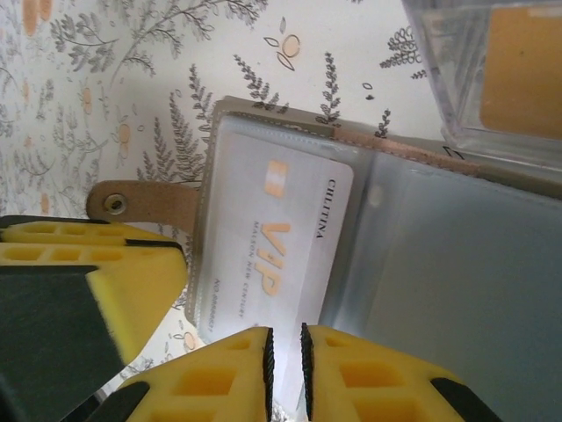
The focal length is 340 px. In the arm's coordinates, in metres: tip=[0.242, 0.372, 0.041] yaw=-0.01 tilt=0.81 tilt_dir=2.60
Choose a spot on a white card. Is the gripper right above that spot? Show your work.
White card: pixel (272, 236)
Where the gripper would land: (324, 322)
Offset right in the picture ≈ -0.019 m
Offset up in the picture ≈ 0.025 m
Picture right, in the arm's axes = (cos(yaw), sin(yaw)) = (cos(-0.01), sin(-0.01)) = (1.000, -0.010)
Picture up, in the arm's axes = (-sin(yaw), cos(yaw)) = (0.010, 1.000)
Move = offset right * picture right + offset up * picture up = -0.019 * (1.000, -0.010) + 0.025 * (0.010, 1.000) = (-0.019, 0.025) m
New position = tip + move = (0.242, 0.372) + (-0.019, 0.025) = (0.223, 0.397) m
Length of the move = sqrt((-0.019)^2 + 0.025^2) = 0.031 m
Lined up (within 0.02 m)? 0.031 >= 0.02, so no
